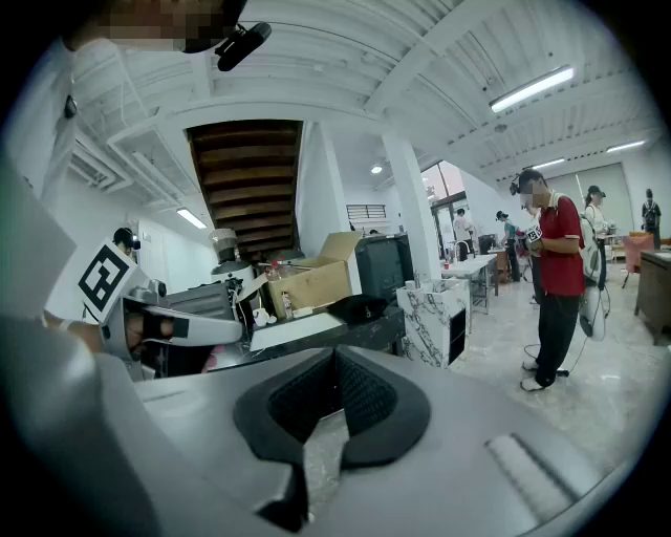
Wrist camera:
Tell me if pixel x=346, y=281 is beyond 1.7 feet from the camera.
yes
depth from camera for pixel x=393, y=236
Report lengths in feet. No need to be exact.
Approximately 5 feet.
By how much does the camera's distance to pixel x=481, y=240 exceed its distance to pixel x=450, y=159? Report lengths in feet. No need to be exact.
My estimate is 3 feet.
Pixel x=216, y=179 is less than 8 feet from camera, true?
yes
